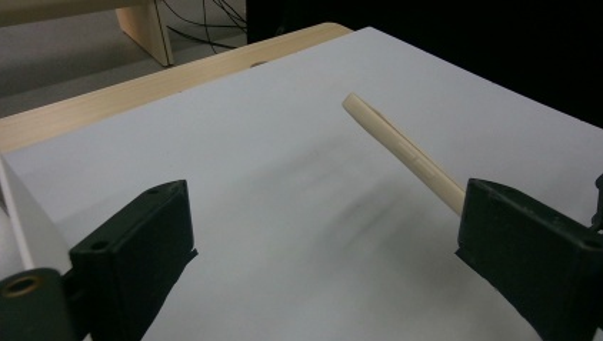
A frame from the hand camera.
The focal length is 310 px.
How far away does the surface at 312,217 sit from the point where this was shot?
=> approximately 28.0 centimetres
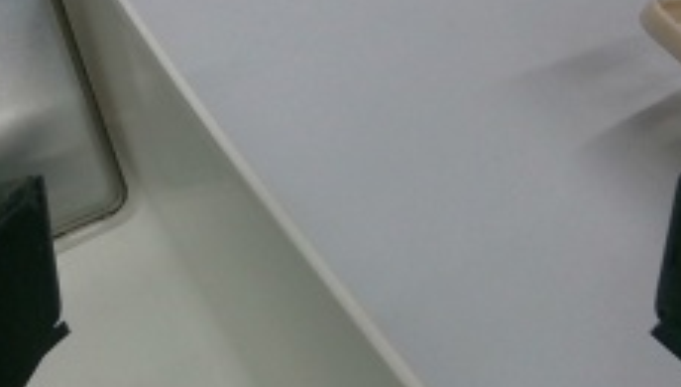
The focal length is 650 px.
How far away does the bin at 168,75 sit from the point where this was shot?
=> approximately 17.3 centimetres
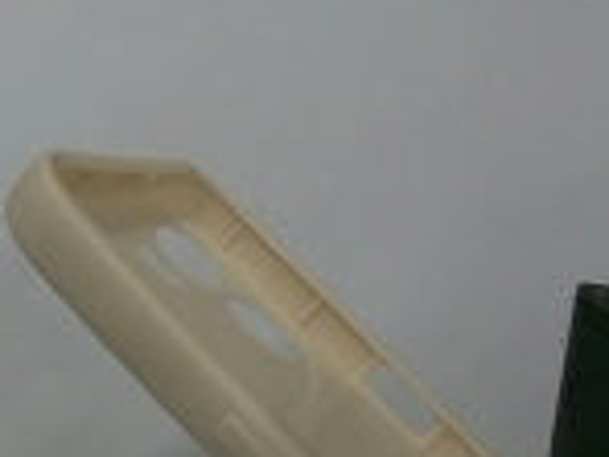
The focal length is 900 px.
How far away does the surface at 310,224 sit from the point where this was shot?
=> approximately 31.6 centimetres
